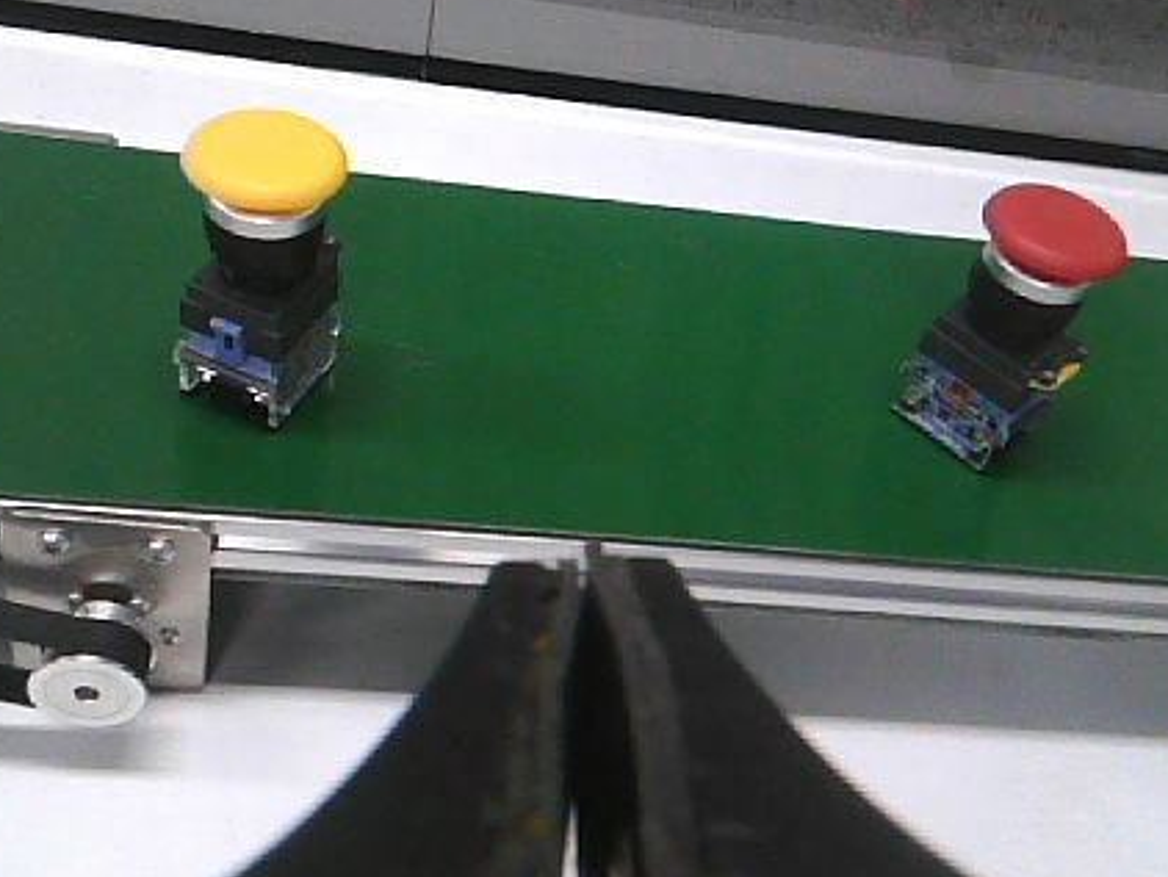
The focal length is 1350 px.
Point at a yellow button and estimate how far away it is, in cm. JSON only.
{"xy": [267, 161], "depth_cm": 31.3}
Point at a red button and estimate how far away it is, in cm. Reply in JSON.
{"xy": [1055, 233], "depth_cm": 34.9}
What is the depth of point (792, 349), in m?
0.418
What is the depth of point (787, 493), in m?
0.372
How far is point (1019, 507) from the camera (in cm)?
38.2
